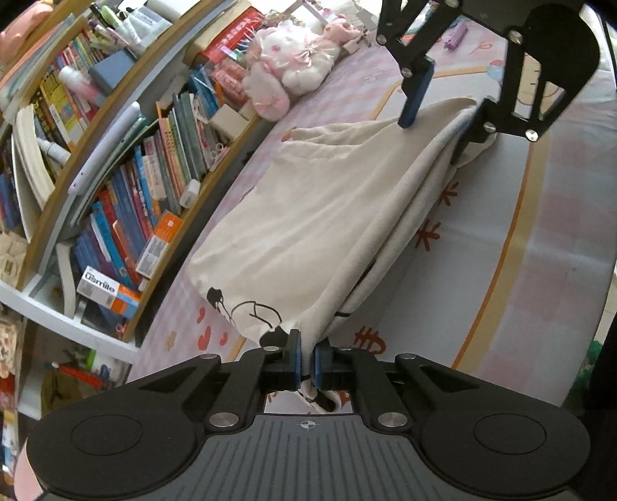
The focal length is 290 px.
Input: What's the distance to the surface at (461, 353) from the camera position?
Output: I'd estimate 136 millimetres.
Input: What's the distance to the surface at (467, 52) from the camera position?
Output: I'd estimate 236 millimetres.
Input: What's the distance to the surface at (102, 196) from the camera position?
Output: I'd estimate 495 millimetres.
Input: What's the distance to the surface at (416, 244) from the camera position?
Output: I'd estimate 191 millimetres.
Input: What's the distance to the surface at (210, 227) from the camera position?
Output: I'd estimate 519 millimetres.
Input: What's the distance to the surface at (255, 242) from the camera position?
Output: I'd estimate 303 millimetres.
